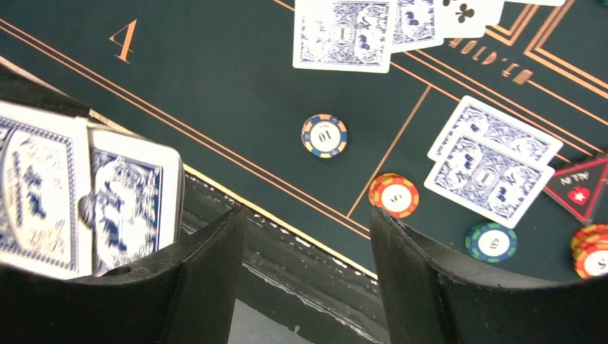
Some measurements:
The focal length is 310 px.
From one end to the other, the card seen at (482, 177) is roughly 0.087 m.
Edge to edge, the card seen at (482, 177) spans 0.062 m.
